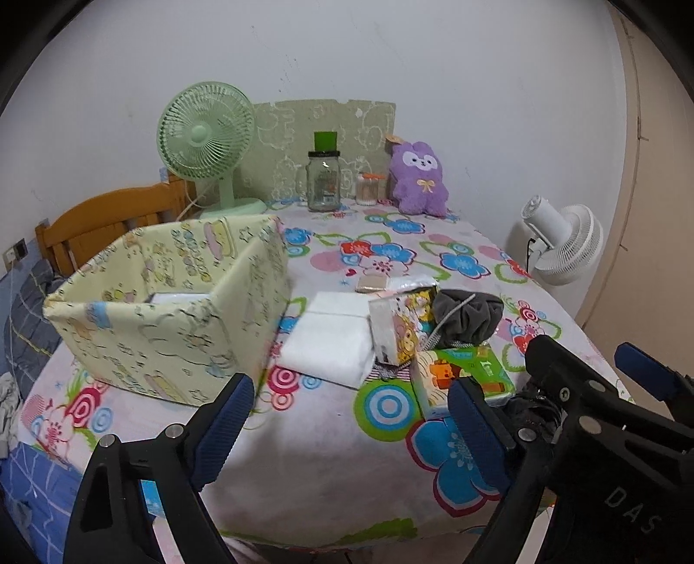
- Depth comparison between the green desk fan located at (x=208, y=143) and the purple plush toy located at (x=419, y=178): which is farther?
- The purple plush toy.
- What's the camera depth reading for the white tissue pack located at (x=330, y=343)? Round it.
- 0.21 meters.
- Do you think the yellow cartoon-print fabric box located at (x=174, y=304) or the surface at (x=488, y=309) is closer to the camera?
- The yellow cartoon-print fabric box located at (x=174, y=304).
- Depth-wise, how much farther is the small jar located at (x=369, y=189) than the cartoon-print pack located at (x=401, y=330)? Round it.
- 0.42 meters.
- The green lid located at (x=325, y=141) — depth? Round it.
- 0.50 meters.
